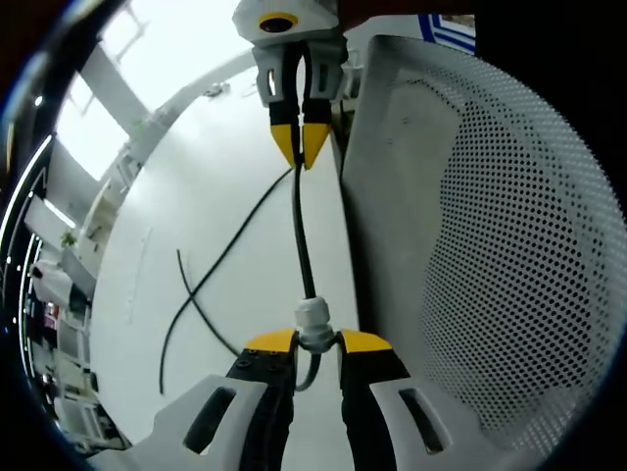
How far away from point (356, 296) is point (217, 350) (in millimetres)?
223

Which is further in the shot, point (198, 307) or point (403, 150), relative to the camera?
point (198, 307)

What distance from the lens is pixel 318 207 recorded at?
0.319 meters

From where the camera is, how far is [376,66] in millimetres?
157

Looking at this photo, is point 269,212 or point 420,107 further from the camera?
point 269,212

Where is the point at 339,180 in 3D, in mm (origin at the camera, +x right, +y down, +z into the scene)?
(37, -97, 338)

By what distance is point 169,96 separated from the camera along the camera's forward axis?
143.9 cm

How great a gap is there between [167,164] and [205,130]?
229mm

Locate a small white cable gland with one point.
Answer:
(313, 322)

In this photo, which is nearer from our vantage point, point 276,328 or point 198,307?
point 276,328

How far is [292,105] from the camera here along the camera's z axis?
0.157 m

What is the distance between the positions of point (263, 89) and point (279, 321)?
26.5cm

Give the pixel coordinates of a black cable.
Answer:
[299, 231]

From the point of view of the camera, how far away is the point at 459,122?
0.107 m

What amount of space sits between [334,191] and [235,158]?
30.9 cm

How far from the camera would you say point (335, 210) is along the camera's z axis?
308 mm

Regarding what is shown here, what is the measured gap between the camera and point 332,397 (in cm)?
19.0

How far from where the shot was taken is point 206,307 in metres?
0.298

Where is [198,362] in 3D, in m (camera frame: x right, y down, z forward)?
(-0.195, 0.204, 0.254)
